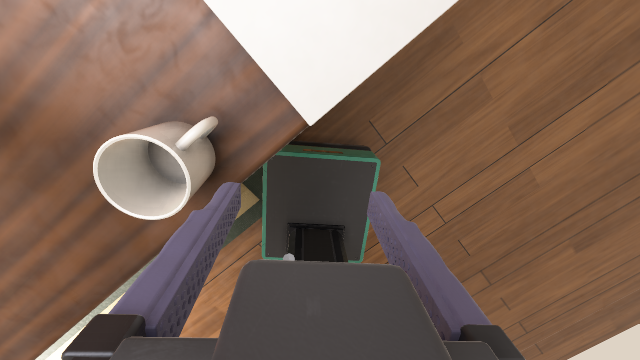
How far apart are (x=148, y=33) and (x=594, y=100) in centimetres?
157.6

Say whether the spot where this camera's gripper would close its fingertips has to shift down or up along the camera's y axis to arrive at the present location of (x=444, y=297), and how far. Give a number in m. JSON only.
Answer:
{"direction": "down", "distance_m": 0.027}

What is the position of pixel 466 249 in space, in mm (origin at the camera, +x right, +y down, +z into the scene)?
(753, 357, 1353)

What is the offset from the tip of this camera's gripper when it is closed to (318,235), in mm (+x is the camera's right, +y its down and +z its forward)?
(4, 181, 748)

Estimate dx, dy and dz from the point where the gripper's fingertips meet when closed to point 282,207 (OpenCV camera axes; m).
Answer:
(-0.124, 0.085, 0.765)

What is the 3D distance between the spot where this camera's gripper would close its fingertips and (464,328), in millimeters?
110

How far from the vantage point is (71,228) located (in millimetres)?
371

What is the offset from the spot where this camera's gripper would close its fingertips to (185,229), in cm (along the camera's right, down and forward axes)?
(-4.7, 0.8, -5.9)

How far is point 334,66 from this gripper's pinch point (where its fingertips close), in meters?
0.20

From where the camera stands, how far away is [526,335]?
162.7 cm

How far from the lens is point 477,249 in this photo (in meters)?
1.36

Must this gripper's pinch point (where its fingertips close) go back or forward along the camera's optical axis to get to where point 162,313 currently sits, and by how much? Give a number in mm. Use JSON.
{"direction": "back", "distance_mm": 95}

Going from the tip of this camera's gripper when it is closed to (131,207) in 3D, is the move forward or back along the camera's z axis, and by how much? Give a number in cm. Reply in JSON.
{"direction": "forward", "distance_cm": 10.7}

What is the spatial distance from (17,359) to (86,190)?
382mm

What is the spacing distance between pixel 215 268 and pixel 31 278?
0.96 metres

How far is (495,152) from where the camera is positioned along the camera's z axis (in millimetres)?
1164

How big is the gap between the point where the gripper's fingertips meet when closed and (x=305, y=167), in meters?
0.72

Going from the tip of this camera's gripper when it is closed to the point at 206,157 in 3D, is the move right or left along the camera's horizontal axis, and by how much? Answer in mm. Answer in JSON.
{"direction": "left", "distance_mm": 124}

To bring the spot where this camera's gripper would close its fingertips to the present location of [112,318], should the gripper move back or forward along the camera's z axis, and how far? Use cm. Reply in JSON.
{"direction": "back", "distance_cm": 10.2}

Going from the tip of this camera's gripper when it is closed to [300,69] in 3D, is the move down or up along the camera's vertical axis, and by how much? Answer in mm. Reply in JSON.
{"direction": "up", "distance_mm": 142}
